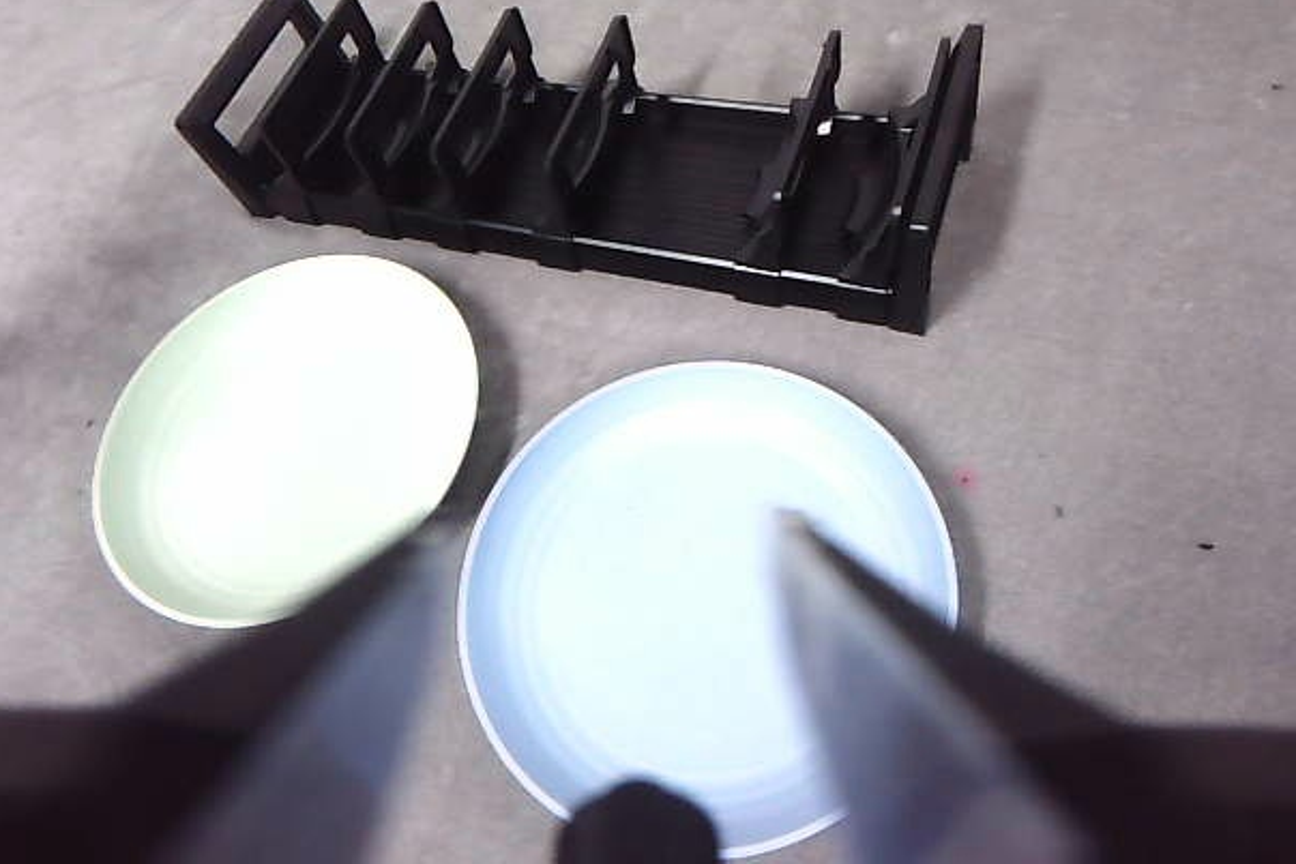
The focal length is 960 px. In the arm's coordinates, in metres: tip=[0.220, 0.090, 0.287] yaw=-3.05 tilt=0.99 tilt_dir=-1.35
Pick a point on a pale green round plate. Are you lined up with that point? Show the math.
Pale green round plate: at (288, 434)
Going straight down, the gripper lands at: (769, 840)
Gap right in the picture ≈ -0.230 m
Gap up in the picture ≈ 0.193 m
Picture right, in the arm's axes = (cos(yaw), sin(yaw)) = (cos(-3.05), sin(-3.05)) = (-0.996, -0.091)
Picture up, in the arm's axes = (-sin(yaw), cos(yaw)) = (0.091, -0.996)
Move = gap right · picture right + gap up · picture up = -0.230 · (-0.996, -0.091) + 0.193 · (0.091, -0.996) = (0.247, -0.171) m
New position = tip + move = (0.220, 0.090) + (0.247, -0.171) = (0.467, -0.081) m
Length of the move = √(0.247² + (-0.171)²) = 0.300 m
Lined up (within 0.02 m)? 0.300 ≥ 0.02, so no
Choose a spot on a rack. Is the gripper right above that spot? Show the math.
Rack: at (807, 204)
Going straight down, the gripper lands at: (769, 840)
Gap right in the picture ≈ 0.044 m
Gap up in the picture ≈ 0.283 m
Picture right, in the arm's axes = (cos(yaw), sin(yaw)) = (cos(-3.05), sin(-3.05)) = (-0.996, -0.091)
Picture up, in the arm's axes = (-sin(yaw), cos(yaw)) = (0.091, -0.996)
Move = gap right · picture right + gap up · picture up = 0.044 · (-0.996, -0.091) + 0.283 · (0.091, -0.996) = (-0.018, -0.286) m
New position = tip + move = (0.220, 0.090) + (-0.018, -0.286) = (0.202, -0.196) m
Length of the move = √((-0.018)² + (-0.286)²) = 0.287 m
Lined up (within 0.02 m)? 0.287 ≥ 0.02, so no
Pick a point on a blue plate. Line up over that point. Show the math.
Blue plate: at (625, 644)
Going straight down, the gripper lands at: (769, 840)
Gap right in the picture ≈ -0.053 m
Gap up in the picture ≈ 0.074 m
Picture right, in the arm's axes = (cos(yaw), sin(yaw)) = (cos(-3.05), sin(-3.05)) = (-0.996, -0.091)
Picture up, in the arm's axes = (-sin(yaw), cos(yaw)) = (0.091, -0.996)
Move = gap right · picture right + gap up · picture up = -0.053 · (-0.996, -0.091) + 0.074 · (0.091, -0.996) = (0.060, -0.069) m
New position = tip + move = (0.220, 0.090) + (0.060, -0.069) = (0.280, 0.021) m
Length of the move = √(0.060² + (-0.069)²) = 0.091 m
Lined up before the move (within 0.02 m)? 0.091 ≥ 0.02, so no
